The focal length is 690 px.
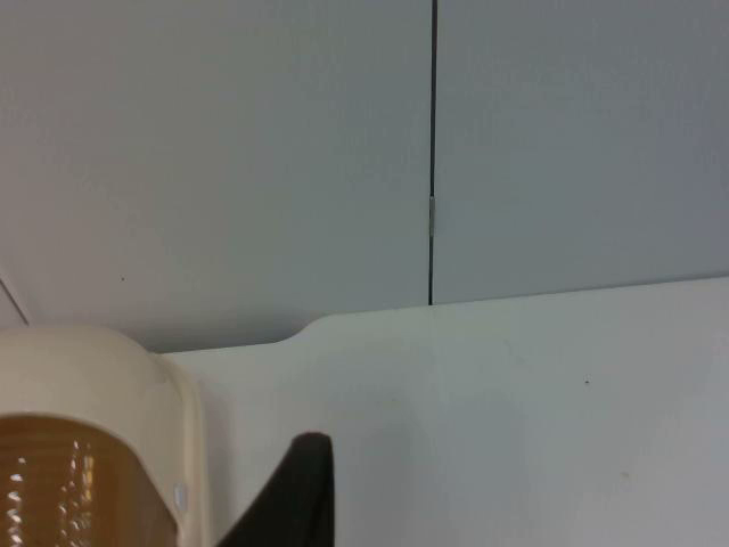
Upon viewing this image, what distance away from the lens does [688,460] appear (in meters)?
0.413

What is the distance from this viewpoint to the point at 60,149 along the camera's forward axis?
390 millimetres

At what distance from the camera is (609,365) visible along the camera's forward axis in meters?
0.457

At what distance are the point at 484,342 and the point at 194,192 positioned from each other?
214 mm

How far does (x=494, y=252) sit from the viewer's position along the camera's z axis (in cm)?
50.0

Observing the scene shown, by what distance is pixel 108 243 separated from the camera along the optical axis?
1.466 feet

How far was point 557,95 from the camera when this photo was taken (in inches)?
16.05

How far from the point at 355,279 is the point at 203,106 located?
17.3 cm

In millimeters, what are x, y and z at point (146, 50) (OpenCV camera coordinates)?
(-110, -123, 355)

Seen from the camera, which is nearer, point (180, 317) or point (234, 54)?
point (234, 54)

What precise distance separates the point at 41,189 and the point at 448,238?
0.259 meters

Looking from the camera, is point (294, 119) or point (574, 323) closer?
point (294, 119)

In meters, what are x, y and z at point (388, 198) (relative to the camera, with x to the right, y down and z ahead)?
(0.017, -0.062, 0.450)

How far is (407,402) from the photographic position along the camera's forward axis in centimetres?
44.2

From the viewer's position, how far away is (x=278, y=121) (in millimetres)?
397

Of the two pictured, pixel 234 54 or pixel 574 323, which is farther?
pixel 574 323

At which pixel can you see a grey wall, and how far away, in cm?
[229,161], 41.4 cm

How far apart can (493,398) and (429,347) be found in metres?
0.056
